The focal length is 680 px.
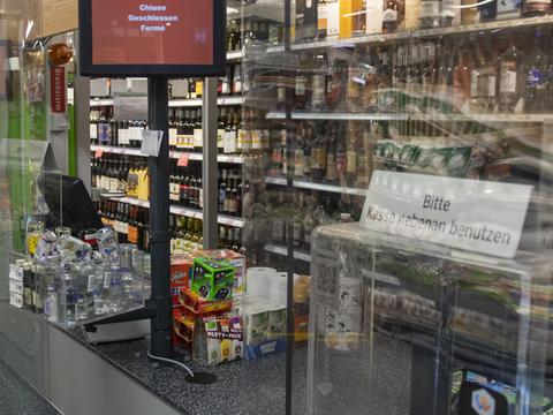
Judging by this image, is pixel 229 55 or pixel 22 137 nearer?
pixel 22 137

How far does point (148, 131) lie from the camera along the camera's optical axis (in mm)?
2407

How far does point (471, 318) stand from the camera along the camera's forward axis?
1138 mm

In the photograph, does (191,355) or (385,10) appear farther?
(191,355)

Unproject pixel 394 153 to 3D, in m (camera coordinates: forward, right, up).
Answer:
(1.30, 0.23, 0.10)

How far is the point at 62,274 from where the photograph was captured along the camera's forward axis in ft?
7.73

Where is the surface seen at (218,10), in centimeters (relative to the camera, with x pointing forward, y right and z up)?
(221, -19, 64)

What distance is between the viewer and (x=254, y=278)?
173cm

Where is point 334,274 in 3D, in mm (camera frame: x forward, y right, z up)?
(1381, 119, -138)

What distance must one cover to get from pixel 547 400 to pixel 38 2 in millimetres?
2644

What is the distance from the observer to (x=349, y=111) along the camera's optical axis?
4.72ft

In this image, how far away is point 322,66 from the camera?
1.50m

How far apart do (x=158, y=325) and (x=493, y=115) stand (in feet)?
5.31

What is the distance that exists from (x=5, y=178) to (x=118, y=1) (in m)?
1.68

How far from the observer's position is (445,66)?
134 centimetres

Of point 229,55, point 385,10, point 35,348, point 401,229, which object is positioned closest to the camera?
point 401,229

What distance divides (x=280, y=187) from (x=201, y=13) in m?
0.90

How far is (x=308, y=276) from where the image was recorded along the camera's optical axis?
4.77 feet

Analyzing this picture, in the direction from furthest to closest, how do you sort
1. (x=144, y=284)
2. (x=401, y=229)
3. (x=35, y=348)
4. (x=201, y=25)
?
(x=35, y=348)
(x=144, y=284)
(x=201, y=25)
(x=401, y=229)

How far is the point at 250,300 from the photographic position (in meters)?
1.78

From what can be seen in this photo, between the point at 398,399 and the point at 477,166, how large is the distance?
505 millimetres

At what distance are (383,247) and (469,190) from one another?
21 centimetres
